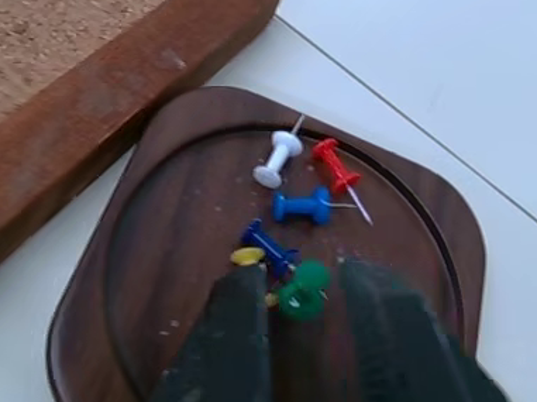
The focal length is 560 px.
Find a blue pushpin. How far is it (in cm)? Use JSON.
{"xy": [279, 257], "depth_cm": 12.1}
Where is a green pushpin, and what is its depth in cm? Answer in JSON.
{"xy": [302, 295], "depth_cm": 11.7}
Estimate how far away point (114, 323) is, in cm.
10.8
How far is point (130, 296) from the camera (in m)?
0.11
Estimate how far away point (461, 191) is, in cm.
16.2
